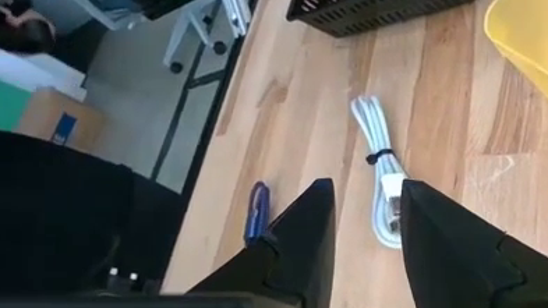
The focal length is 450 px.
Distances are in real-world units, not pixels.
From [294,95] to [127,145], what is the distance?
2.180 m

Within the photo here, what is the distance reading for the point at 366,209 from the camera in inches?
11.80

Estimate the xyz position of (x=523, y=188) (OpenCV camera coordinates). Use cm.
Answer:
(13.4, 1.9, 23.1)

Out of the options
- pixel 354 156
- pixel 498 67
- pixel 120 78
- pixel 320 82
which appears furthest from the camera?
pixel 120 78

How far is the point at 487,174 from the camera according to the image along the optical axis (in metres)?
0.248

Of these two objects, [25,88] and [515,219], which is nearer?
[515,219]

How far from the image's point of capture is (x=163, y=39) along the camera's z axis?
2751 mm

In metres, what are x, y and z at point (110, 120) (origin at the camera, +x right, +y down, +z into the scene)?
(-0.931, -0.198, 2.757)

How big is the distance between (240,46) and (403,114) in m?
0.264

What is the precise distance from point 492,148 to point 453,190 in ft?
0.110

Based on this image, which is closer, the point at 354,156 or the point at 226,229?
the point at 354,156

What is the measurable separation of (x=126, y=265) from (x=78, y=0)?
210.5 cm

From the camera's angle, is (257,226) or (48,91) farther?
(48,91)

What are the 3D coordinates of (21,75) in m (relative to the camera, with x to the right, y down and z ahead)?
(-1.463, -0.462, 2.828)

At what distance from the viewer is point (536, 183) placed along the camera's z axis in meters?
0.227

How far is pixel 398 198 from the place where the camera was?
26.9 cm

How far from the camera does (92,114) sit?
9.091 feet

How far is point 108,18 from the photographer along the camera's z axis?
2.245m

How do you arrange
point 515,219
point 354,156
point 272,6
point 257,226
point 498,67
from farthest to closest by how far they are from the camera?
point 272,6, point 257,226, point 354,156, point 498,67, point 515,219

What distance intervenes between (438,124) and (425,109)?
1.7 centimetres

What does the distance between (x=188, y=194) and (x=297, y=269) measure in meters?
0.406

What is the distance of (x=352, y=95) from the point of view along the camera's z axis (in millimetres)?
356

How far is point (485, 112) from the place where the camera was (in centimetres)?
26.4
